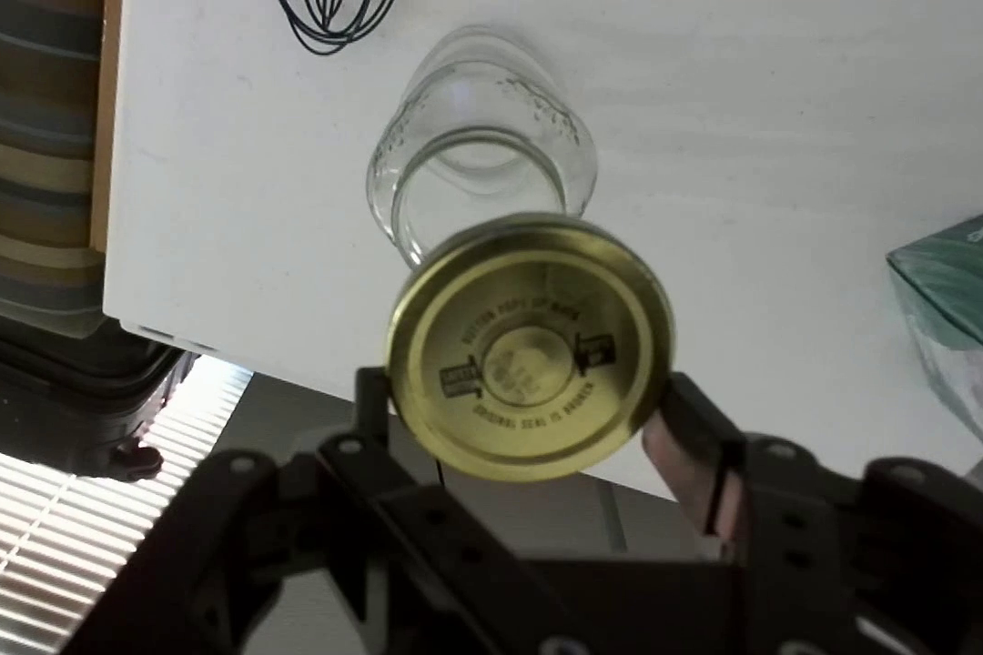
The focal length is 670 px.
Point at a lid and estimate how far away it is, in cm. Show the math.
Pixel: (531, 337)
Edge pixels: (388, 347), (672, 347)
Apparent size = 672 - 388 = 284 px
Real size ≈ 6.4 cm
Distance from the camera = focal length * real size / apparent size = 670 * 6.4 / 284 = 15.1 cm
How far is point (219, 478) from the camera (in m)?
0.109
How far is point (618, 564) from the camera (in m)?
0.096
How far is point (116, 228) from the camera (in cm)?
44.0
